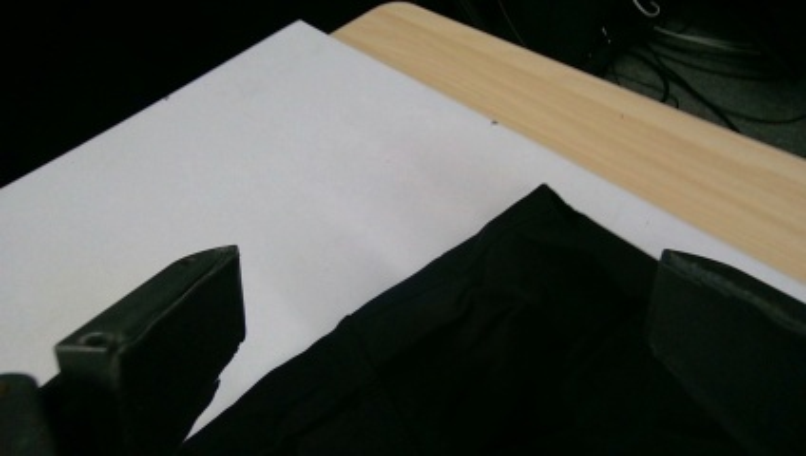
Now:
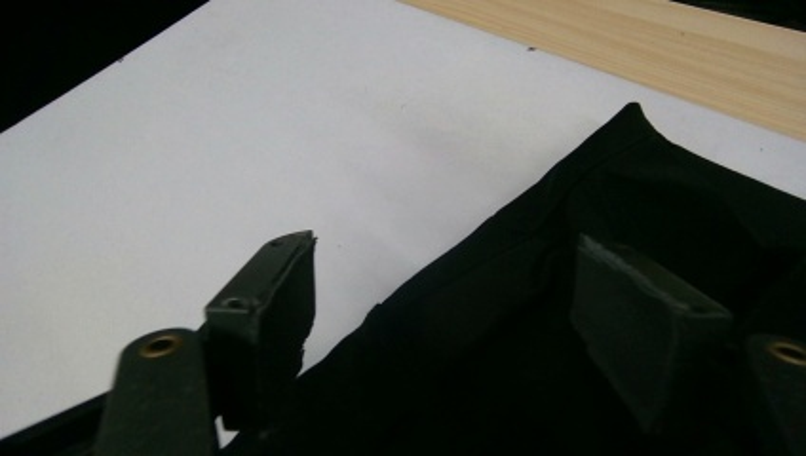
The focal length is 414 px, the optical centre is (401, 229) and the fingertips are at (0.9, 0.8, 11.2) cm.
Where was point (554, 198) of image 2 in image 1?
[479, 249]
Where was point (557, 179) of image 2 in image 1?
[484, 236]
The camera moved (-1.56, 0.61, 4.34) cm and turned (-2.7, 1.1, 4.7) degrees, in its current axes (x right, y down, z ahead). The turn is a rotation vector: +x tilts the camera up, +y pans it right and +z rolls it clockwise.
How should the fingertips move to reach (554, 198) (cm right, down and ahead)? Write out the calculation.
Match in image 1: (479, 249)
Lens distortion: small
Without the rotation = (479, 249) rotated by (2.7, -1.1, -4.7) degrees = (471, 223)
Parallax in x = 471 − 554 = -83 px
Pixels from centre = 471 − 401 = 70 px
Depth = (focal length × move right − pixels from centre × move ahead) ÷ parallax = (414 × (-1.56) − 70 × 4.34) ÷ (-83) = (-645.84 − 303.8) ÷ (-83) = -949.64 ÷ (-83) = 11.4 cm
Right of the camera = (x − centre x) × depth ÷ focal length = (554 − 401) × 11.4 ÷ 414 = 4.2 cm
Down from the camera = (y − centre y) × depth ÷ focal length = (198 − 229) × 11.4 ÷ 414 = -0.9 cm
From the fingertips = (right, down, depth) − fingertips = (4.2, -0.9, 11.4) − (0.9, 0.8, 11.2) = (3.3, -1.7, 0.2) cm
Would the fingertips close on that exact spot? maybe
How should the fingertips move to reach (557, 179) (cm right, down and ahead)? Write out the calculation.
Match in image 1: (484, 236)
Lens distortion: small
Without the rotation = (484, 236) rotated by (2.7, -1.1, -4.7) degrees = (475, 210)
Parallax in x = 475 − 557 = -82 px
Pixels from centre = 475 − 401 = 74 px
Depth = (focal length × move right − pixels from centre × move ahead) ÷ parallax = (414 × (-1.56) − 74 × 4.34) ÷ (-82) = (-645.84 − 321.16) ÷ (-82) = -967 ÷ (-82) = 11.8 cm
Right of the camera = (x − centre x) × depth ÷ focal length = (557 − 401) × 11.8 ÷ 414 = 4.4 cm
Down from the camera = (y − centre y) × depth ÷ focal length = (179 − 229) × 11.8 ÷ 414 = -1.4 cm
From the fingertips = (right, down, depth) − fingertips = (4.4, -1.4, 11.8) − (0.9, 0.8, 11.2) = (3.5, -2.2, 0.6) cm
Would the fingertips close on that exact spot? no
